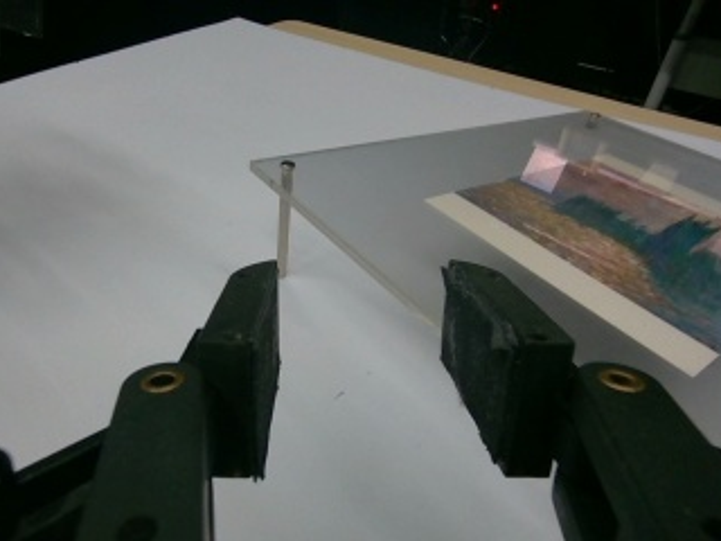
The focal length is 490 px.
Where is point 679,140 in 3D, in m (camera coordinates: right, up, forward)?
(0.255, 0.104, 0.413)

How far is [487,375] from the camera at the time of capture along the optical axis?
0.08 m

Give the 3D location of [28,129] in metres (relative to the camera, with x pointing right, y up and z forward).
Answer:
(-0.312, 0.132, 0.433)

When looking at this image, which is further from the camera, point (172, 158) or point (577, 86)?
point (577, 86)

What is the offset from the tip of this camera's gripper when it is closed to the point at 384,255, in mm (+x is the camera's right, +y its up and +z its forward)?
(10, 12, 92)

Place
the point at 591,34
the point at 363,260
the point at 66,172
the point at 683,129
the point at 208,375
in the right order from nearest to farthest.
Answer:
1. the point at 208,375
2. the point at 363,260
3. the point at 66,172
4. the point at 683,129
5. the point at 591,34

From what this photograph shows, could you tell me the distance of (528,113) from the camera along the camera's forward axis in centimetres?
46.7

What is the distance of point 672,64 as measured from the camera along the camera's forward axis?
153.6 centimetres

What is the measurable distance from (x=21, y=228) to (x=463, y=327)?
34.3cm

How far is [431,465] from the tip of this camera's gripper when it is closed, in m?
0.12

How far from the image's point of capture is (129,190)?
1.179 feet

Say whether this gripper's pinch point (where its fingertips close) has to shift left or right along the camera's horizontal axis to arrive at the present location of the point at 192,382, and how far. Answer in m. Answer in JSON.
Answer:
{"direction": "left", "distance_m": 0.023}

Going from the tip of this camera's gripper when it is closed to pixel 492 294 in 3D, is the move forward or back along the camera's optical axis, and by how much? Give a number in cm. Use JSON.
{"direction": "back", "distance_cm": 2.5}

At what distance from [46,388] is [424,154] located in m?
0.24

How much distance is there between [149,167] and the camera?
0.39m

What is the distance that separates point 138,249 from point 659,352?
11.10 inches

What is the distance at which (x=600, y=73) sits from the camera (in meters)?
1.86

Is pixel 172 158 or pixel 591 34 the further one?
pixel 591 34

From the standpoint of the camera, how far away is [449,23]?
1.89 metres

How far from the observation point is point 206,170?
38.6 cm

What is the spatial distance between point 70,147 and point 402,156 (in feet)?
1.00

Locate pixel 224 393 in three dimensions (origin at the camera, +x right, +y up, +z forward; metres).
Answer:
(-0.021, -0.018, 0.072)

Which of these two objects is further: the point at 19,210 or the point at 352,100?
the point at 352,100

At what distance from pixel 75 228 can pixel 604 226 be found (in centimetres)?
32.4

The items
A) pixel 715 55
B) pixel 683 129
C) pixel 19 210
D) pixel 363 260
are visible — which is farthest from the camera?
pixel 715 55

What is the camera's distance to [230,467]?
75 millimetres

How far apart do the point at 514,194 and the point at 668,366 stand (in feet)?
0.39
